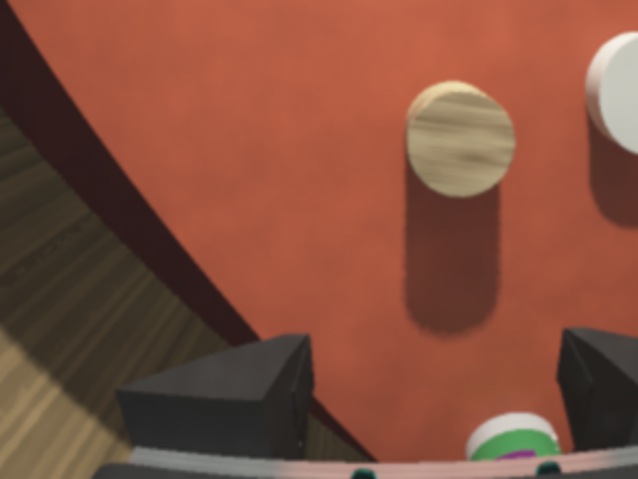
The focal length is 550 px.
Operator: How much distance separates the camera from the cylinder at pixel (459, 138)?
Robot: approximately 22.0 cm
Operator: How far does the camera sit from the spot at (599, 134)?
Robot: approximately 24.6 cm
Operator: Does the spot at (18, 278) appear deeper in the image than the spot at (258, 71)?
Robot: yes
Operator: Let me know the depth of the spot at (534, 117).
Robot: approximately 24.8 cm
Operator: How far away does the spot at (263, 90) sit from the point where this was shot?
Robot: approximately 26.0 cm
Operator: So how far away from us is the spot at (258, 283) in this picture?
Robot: approximately 29.8 cm
